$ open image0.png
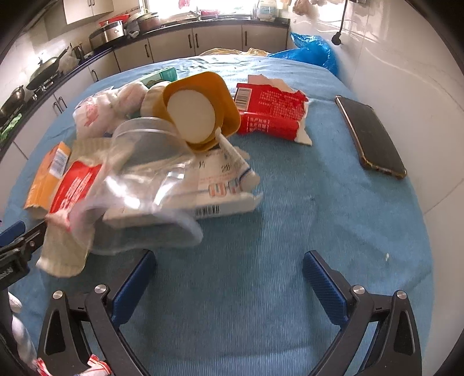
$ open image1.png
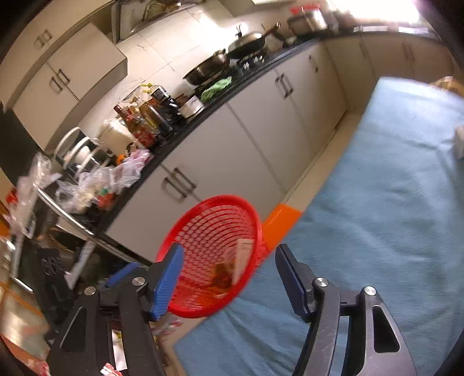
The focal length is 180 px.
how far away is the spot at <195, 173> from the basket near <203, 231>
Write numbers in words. Forty-four centimetres.
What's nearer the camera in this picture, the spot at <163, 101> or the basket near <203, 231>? The basket near <203, 231>.
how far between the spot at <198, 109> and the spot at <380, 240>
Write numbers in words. Seventy-six centimetres.
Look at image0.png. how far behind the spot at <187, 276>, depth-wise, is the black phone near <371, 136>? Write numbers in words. Six centimetres.
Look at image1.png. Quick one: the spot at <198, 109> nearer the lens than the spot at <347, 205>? No.
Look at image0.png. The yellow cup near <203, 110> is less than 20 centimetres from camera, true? Yes.
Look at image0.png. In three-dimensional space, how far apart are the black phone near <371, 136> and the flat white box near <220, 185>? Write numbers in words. Twenty-one centimetres.
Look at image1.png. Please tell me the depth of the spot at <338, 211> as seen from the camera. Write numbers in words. Seventeen centimetres.
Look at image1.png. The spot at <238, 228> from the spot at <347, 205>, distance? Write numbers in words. Twenty-one centimetres.
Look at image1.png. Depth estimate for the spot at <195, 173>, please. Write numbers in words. Seventy-five centimetres.
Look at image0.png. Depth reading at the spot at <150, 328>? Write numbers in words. Nine centimetres.
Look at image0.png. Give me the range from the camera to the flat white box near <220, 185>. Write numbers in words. Thirteen centimetres.
